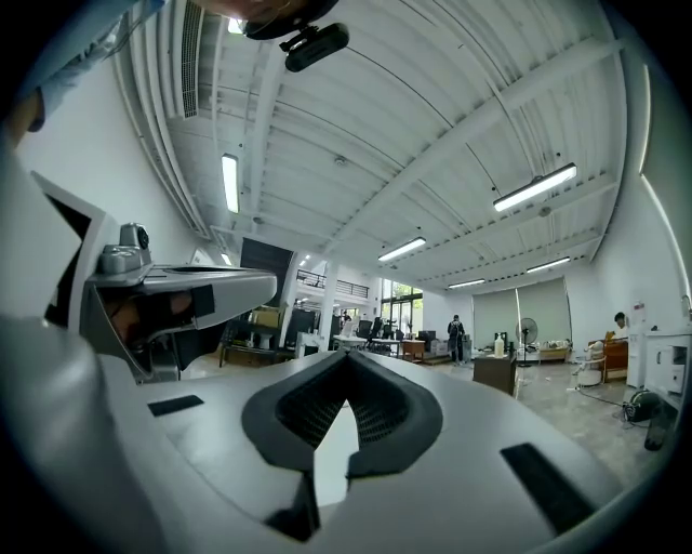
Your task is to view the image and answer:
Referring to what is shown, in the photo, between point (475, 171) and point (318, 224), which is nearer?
point (475, 171)

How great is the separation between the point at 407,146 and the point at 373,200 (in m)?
0.922

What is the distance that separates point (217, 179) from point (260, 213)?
95.3 centimetres

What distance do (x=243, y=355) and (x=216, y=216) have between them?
311.2 centimetres

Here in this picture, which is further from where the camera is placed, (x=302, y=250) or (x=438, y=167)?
(x=302, y=250)

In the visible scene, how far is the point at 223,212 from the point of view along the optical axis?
9.724 feet

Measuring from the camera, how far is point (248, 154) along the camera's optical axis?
1693mm

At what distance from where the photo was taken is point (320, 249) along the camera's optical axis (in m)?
4.100

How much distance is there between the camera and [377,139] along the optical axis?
4.828 feet

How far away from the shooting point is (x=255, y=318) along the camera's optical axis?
9.803ft

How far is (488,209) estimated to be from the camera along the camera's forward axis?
6.679 ft

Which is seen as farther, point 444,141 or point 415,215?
point 415,215

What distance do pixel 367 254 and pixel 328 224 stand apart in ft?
4.885

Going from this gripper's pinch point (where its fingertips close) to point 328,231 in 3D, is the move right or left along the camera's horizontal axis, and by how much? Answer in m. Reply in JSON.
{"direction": "left", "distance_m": 0.404}

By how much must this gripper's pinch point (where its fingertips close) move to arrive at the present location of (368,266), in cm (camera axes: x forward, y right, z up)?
(452.5, 59.7, 21.6)

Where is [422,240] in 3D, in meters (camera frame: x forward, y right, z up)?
(2.648, 1.283, 0.544)

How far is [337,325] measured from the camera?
4059mm

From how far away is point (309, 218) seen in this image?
9.943ft

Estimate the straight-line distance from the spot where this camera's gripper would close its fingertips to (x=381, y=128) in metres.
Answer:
2.006

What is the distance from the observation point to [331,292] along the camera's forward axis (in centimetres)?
397.7

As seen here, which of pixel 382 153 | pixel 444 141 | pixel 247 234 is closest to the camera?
pixel 444 141

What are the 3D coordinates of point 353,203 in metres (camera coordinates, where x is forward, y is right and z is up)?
(2.548, 0.091, 1.112)

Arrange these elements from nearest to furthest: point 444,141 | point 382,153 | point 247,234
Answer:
point 444,141 < point 382,153 < point 247,234

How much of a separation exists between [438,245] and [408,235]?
2.593ft

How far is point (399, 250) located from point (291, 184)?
2.226 metres

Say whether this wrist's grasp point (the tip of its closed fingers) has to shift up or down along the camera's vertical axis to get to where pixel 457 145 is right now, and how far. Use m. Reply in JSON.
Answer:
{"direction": "up", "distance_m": 1.295}

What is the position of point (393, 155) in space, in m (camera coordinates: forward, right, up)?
(1.639, 0.531, 1.365)
